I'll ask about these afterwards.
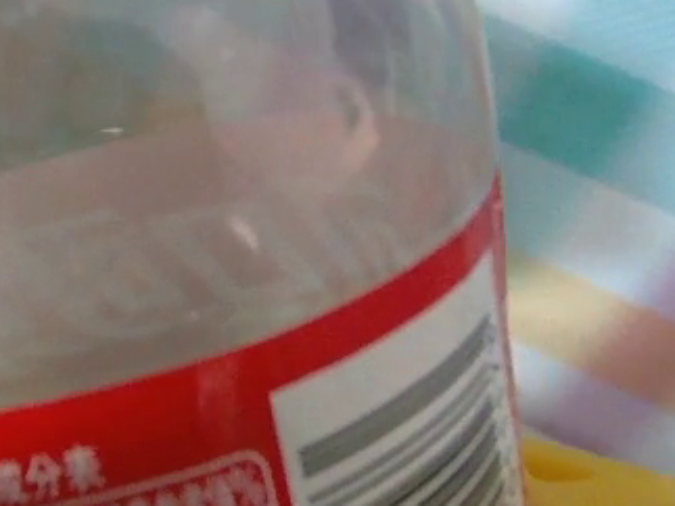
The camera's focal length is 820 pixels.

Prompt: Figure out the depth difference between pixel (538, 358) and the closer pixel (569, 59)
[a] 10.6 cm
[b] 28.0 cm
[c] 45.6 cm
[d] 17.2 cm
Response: d

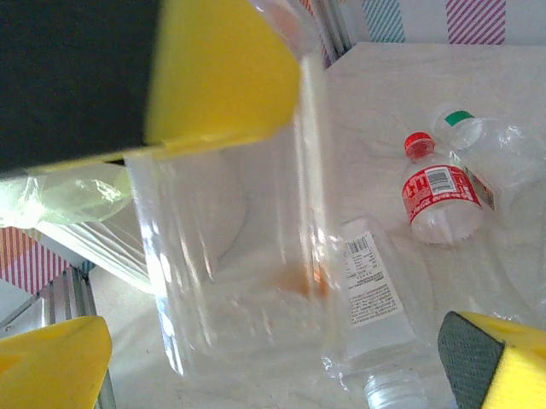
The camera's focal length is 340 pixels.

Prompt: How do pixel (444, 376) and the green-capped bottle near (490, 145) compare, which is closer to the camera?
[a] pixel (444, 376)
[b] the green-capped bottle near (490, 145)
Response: a

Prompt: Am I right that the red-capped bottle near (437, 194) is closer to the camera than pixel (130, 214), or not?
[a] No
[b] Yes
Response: b

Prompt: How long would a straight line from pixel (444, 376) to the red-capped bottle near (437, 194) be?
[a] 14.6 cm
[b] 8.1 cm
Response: a

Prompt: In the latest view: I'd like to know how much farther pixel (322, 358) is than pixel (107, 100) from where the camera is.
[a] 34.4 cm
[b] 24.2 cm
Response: b

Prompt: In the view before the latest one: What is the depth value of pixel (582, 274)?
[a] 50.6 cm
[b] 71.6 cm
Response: b

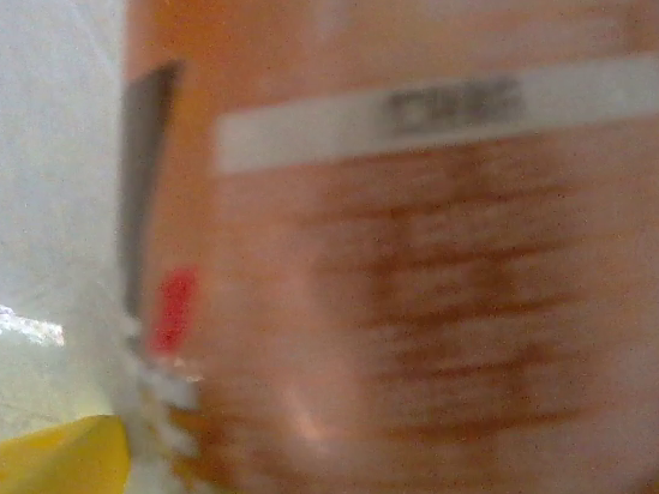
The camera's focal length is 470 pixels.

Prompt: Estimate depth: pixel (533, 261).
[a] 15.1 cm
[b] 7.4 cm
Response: b

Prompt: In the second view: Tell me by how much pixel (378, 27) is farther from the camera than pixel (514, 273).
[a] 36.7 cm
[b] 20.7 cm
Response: a

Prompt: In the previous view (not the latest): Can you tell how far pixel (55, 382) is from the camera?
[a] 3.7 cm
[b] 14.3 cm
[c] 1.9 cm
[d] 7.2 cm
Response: d

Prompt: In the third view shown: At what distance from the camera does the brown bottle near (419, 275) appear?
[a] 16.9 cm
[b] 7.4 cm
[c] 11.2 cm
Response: b

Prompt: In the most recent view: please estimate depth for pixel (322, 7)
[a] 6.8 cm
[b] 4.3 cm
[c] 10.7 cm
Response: a

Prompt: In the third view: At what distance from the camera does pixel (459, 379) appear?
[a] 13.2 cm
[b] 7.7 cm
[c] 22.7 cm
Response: b

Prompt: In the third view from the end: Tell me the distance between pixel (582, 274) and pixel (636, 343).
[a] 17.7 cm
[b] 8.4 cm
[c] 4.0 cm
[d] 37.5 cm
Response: b

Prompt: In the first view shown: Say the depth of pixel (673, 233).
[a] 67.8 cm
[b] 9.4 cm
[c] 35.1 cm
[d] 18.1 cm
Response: a

